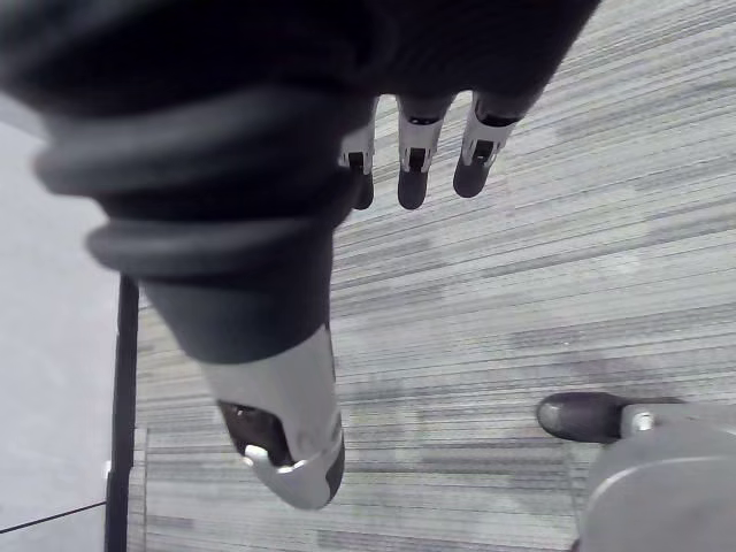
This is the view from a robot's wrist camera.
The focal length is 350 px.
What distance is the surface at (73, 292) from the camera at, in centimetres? ~84.8 centimetres.
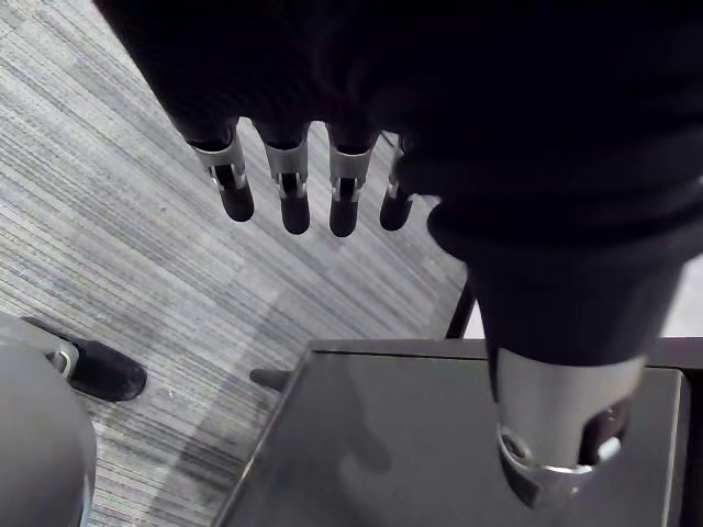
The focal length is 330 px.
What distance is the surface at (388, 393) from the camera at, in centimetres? ~26.9 centimetres.
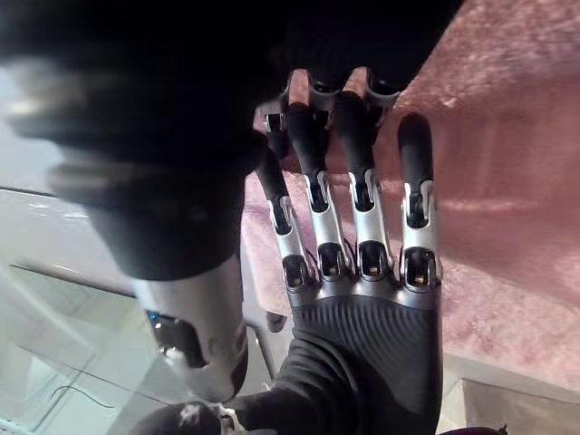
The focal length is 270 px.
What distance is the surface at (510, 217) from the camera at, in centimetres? ~16.9 centimetres.
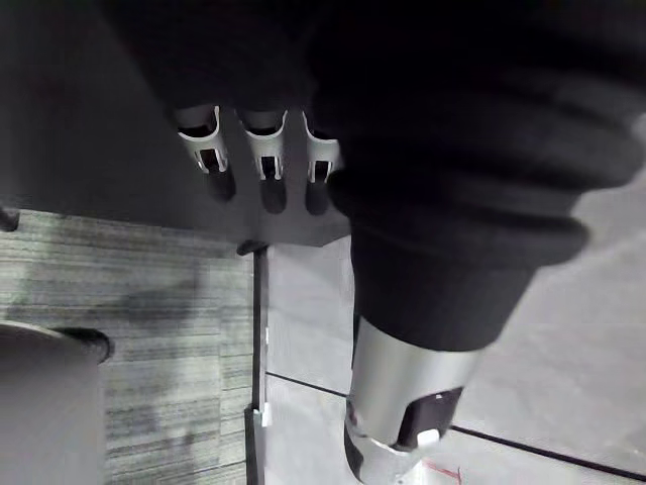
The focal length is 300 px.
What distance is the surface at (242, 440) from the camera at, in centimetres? ~60.9 centimetres.
